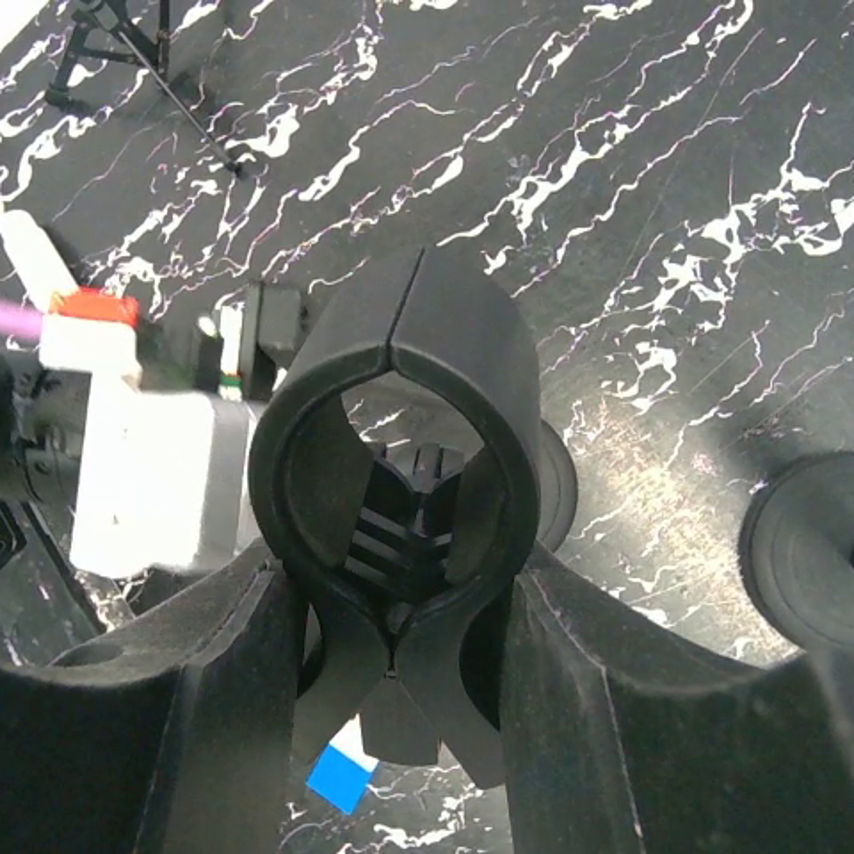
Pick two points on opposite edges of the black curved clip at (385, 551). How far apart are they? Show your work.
Real size: about 8.9 cm
Edges: (363, 719), (426, 250)
Apparent size = sqrt((426 - 363)^2 + (719 - 250)^2) = 473 px
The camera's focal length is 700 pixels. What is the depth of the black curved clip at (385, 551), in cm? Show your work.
Depth = focal length * real size / apparent size = 700 * 8.9 / 473 = 13.2 cm
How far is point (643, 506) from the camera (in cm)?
41.1
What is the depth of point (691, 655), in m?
0.074
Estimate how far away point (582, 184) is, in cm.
43.6
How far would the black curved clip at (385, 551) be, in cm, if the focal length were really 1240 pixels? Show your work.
Depth = focal length * real size / apparent size = 1240 * 8.9 / 473 = 23.3 cm
